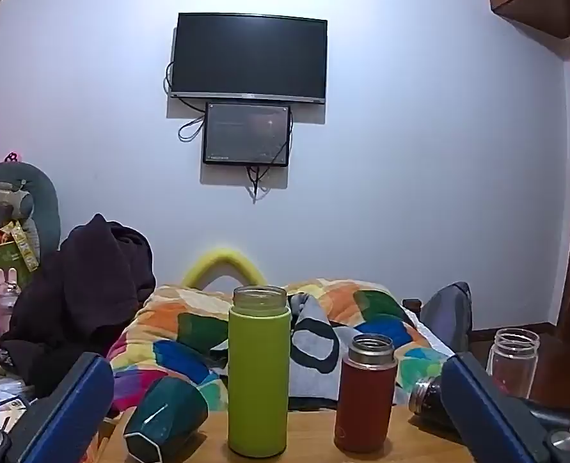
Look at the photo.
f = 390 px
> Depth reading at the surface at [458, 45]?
192.9 cm
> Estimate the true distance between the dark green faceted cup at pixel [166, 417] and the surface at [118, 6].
205.6 cm
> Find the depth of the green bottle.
36.4 cm
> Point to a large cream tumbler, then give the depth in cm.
not in frame
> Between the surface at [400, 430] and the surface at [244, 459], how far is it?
19.4 cm
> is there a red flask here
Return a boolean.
true
